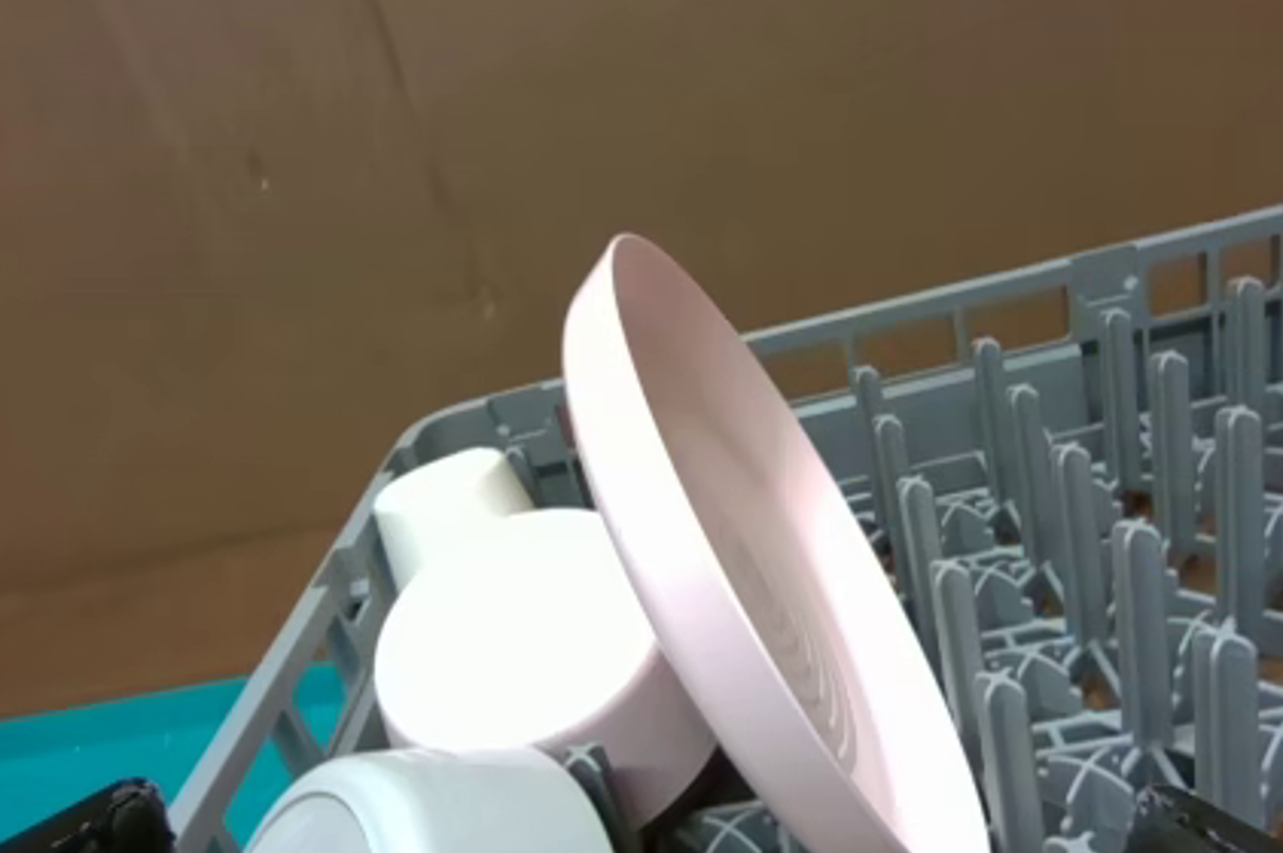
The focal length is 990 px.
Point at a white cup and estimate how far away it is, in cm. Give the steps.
Pixel: (458, 491)
Opposite edges: (382, 543), (507, 467)
Apparent size = √((507 - 382)² + (543 - 467)²) = 146 px
Actual size ≈ 5.7 cm
Depth = focal length · actual size / apparent size = 990 · 5.7 / 146 = 38.7 cm
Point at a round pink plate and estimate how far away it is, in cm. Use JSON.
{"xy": [702, 403], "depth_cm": 31.3}
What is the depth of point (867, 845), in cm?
18.9
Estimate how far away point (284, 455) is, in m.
0.66
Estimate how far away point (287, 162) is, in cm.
57.2
